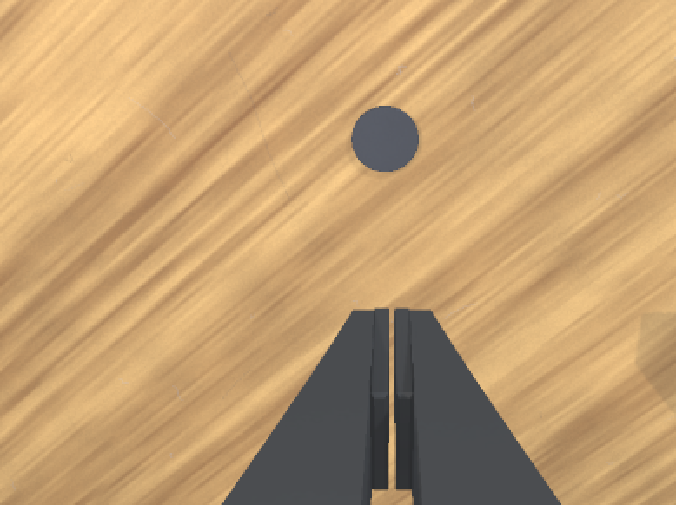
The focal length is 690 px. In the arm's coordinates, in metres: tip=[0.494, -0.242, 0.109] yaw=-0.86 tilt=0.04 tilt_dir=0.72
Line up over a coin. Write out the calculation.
Coin: at (384, 139)
Where the gripper would land: (392, 160)
Error right in the image ≈ -0.002 m
Error up in the image ≈ 0.007 m
Image right, in the arm's axes = (cos(yaw), sin(yaw)) = (cos(-0.86), sin(-0.86)) = (0.652, -0.758)
Image up, in the arm's axes = (-sin(yaw), cos(yaw)) = (0.758, 0.652)
Move = error right · image right + error up · image up = -0.002 · (0.652, -0.758) + 0.007 · (0.758, 0.652) = (0.004, 0.006) m
New position = tip + move = (0.494, -0.242) + (0.004, 0.006) = (0.498, -0.236) m
Length of the move = √(0.004² + 0.006²) = 0.007 m
Lined up already (within 0.02 m)? 0.007 < 0.02, so yes
